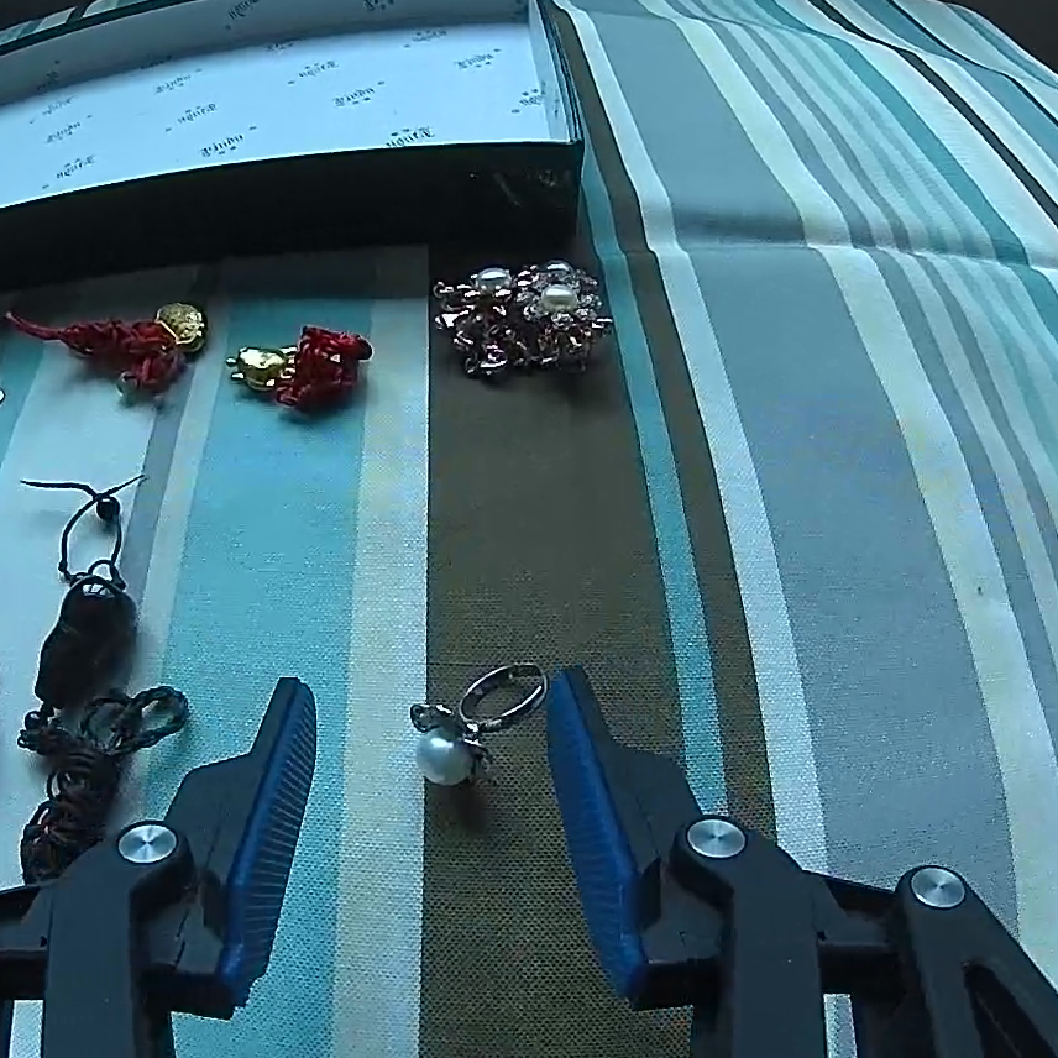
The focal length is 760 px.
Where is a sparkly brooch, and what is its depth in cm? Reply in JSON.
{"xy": [543, 315], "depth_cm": 18.3}
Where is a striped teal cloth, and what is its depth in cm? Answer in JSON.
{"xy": [954, 504], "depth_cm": 15.8}
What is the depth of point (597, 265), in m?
0.21
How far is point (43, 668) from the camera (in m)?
0.15
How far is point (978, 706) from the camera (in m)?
0.13
